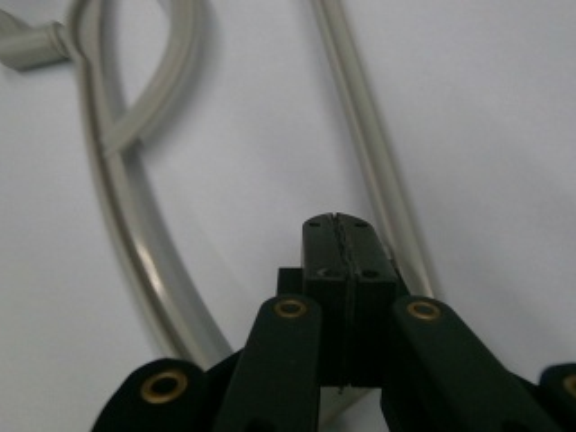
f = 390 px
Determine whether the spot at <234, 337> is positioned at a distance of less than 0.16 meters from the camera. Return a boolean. true
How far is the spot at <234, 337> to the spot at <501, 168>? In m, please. 0.105
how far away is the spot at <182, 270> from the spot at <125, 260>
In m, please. 0.020
